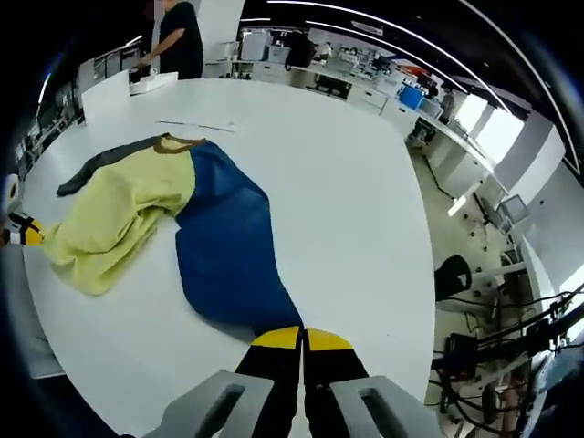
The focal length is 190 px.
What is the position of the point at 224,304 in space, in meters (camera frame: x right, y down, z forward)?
(-0.069, 0.063, 0.164)

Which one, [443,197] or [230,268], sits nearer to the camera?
[230,268]

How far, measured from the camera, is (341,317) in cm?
20.0

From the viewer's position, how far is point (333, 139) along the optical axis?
1.428 ft

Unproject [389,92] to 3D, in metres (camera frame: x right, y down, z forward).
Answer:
(0.998, -1.599, 1.525)

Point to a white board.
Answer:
[105, 92]

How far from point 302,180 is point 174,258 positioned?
0.753 feet

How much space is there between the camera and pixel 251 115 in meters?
0.441

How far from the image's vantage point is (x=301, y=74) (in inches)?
74.68

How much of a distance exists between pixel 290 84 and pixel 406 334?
8.673ft

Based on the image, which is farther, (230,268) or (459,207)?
(459,207)

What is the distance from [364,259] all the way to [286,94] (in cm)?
72.4

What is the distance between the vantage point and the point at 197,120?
388mm

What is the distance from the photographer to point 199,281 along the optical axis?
0.177m

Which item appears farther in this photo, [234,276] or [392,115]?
[392,115]

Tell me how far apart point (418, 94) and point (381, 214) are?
90.00 inches

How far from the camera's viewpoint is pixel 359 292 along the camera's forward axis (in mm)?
221

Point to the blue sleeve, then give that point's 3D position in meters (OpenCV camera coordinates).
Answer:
(224, 245), at (-0.083, 0.010, 0.203)

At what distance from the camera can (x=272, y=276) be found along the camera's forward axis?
19.7cm
